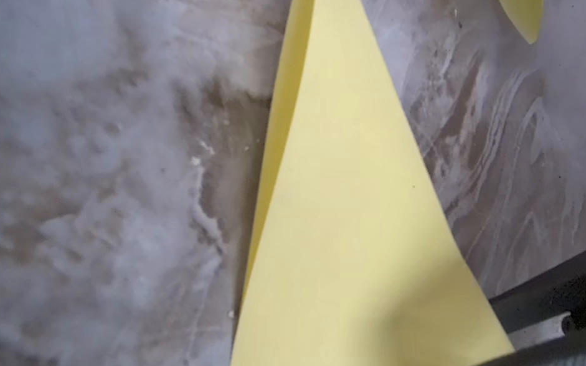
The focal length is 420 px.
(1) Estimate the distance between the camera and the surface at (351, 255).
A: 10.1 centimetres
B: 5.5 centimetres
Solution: A
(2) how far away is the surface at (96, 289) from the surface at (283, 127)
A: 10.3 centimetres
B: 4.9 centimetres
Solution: B
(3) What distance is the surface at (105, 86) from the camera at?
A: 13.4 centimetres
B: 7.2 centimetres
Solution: B
